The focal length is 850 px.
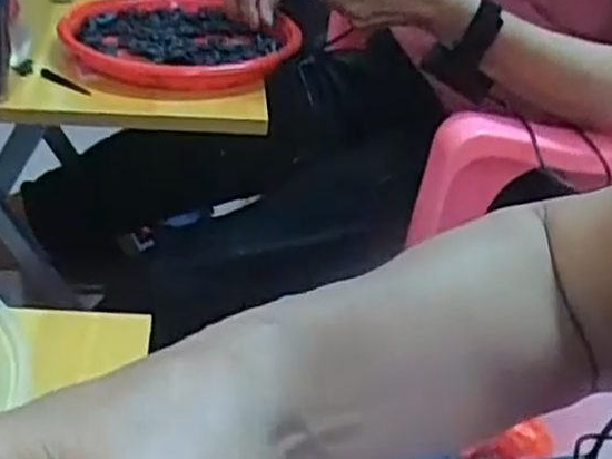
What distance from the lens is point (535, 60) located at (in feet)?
2.522

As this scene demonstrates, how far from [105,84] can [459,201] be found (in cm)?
34.7

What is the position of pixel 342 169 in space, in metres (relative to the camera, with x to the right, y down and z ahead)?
(0.036, -0.060, 0.864)

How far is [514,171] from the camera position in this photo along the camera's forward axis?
2.618 ft

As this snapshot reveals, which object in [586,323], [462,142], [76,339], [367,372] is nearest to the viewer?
[367,372]

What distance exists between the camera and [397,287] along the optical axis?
305 millimetres

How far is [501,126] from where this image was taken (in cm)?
75.9

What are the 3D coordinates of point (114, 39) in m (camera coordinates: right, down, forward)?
(-0.197, -0.195, 0.863)

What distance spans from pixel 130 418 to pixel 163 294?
627 millimetres

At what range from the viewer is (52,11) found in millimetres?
1027

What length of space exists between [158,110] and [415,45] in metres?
0.268

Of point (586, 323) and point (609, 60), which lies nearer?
point (586, 323)

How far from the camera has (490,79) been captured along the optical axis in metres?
0.786

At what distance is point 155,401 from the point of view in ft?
0.622

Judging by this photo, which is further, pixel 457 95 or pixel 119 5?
pixel 119 5

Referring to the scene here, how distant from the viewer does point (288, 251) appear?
0.807 m

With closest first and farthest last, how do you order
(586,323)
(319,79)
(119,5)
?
(586,323), (119,5), (319,79)

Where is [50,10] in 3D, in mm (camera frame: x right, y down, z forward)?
(-311, -267, 1021)

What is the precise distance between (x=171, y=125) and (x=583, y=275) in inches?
18.84

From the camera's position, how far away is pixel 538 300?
32.8 cm

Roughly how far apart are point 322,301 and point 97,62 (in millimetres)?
584

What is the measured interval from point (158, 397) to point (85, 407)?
0.016m
